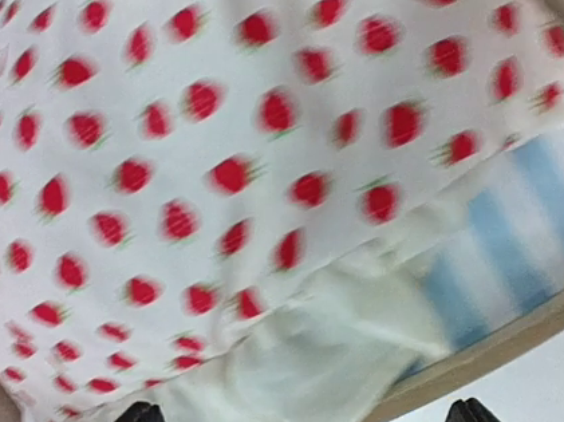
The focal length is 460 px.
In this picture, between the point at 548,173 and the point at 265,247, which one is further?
the point at 265,247

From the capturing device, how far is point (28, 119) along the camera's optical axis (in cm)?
20.5

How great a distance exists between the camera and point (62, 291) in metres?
0.216

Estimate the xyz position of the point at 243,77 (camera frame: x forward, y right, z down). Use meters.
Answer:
(0.181, -0.016, -0.054)

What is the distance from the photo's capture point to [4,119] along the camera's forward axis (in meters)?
0.211

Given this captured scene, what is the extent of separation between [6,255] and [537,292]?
0.825ft

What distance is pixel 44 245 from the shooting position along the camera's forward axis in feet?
0.687

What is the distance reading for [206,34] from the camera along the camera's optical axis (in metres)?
0.182

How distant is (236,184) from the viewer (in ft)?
0.627

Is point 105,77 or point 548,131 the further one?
point 105,77

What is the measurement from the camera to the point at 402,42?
0.167 meters

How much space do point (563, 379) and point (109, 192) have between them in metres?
0.326

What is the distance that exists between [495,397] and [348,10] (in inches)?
11.11

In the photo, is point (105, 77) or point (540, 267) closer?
point (540, 267)

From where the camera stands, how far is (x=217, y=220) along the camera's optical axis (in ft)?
0.645

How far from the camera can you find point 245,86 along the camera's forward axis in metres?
0.182

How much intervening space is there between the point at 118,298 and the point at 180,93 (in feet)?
0.335

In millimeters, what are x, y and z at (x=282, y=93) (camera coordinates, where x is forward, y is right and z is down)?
(179, 0, -47)

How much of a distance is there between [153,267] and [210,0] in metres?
0.121

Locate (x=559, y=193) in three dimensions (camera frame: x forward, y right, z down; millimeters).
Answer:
(151, 103, -6)
